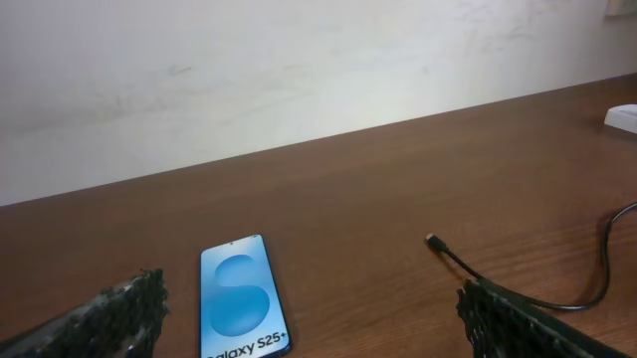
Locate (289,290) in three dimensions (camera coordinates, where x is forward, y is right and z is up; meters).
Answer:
(0.322, -0.030, -0.111)

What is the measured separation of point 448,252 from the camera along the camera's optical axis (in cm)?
33.6

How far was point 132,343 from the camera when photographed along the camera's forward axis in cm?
8.6

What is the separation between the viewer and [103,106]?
1.748 feet

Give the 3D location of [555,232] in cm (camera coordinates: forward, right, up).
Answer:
(34.7, 25.7, -5.7)

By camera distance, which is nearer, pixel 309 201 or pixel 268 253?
pixel 268 253

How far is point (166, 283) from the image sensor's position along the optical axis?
35.1 cm

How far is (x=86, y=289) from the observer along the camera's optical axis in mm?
358

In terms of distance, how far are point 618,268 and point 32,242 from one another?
703 millimetres

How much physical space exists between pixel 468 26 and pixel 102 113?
687 mm

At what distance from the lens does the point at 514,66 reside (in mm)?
688

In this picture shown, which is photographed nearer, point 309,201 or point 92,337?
point 92,337

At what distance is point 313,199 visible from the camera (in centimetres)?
46.5

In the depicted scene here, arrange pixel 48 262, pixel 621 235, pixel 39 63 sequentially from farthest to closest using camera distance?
pixel 39 63, pixel 48 262, pixel 621 235

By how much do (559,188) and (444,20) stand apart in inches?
14.80

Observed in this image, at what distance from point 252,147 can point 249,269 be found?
13.08 inches

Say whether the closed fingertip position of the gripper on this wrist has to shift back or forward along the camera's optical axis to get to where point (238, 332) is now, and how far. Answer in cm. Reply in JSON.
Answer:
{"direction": "forward", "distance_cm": 18.4}

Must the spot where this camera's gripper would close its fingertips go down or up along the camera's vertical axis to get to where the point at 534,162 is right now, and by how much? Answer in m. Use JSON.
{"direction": "up", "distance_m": 0.059}

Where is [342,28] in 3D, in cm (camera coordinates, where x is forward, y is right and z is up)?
(57.1, 4.2, 26.9)

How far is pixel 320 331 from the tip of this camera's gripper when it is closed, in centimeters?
20.7

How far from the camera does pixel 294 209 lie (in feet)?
1.47

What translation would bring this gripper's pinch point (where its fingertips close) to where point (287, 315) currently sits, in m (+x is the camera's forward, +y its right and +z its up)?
(0.202, -0.028, -0.092)

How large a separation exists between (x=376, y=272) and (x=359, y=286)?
0.03 metres

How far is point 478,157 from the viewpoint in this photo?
0.51 m

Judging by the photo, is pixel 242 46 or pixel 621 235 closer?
pixel 621 235

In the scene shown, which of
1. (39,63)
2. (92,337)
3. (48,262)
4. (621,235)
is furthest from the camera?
(39,63)

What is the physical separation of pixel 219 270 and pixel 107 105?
0.38 meters
